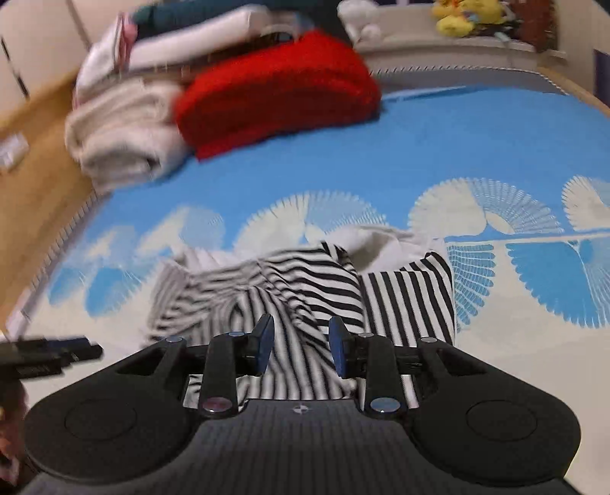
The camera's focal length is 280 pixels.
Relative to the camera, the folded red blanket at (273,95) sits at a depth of 24.9 inches.
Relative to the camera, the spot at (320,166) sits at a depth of 23.6 inches.
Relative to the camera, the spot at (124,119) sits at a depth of 29.4 inches.
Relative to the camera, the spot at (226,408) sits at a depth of 2.2 inches.
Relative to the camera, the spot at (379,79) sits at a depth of 35.1 inches.
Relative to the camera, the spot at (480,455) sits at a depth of 1.4 inches.
